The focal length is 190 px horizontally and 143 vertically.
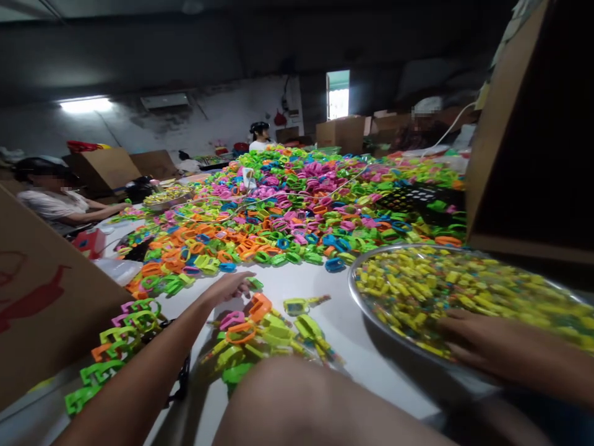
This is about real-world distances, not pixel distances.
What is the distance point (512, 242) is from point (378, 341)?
1.241 feet

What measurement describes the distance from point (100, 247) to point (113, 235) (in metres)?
0.21

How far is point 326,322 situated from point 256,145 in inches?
111.03

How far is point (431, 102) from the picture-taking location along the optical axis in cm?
179.2

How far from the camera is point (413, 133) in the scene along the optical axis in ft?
6.67

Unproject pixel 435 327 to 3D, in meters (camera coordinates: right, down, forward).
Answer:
(0.224, 0.231, 0.363)

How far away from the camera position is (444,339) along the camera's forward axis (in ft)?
1.15

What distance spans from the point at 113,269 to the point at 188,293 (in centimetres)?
28.8

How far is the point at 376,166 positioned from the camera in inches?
40.61

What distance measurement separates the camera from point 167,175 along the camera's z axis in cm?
424.3

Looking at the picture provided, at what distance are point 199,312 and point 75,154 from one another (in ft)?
10.46

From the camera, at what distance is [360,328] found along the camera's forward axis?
43.4 centimetres

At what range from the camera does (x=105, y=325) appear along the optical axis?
1.128 ft

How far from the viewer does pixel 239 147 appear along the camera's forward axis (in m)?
5.12

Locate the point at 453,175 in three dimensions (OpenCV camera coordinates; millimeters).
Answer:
(701, -291, 1023)

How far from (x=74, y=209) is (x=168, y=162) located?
330.9 cm

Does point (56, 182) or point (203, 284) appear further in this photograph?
point (56, 182)

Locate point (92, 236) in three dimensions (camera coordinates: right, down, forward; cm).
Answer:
(-114.2, 10.3, 91.4)

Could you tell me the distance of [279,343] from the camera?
37.0 centimetres
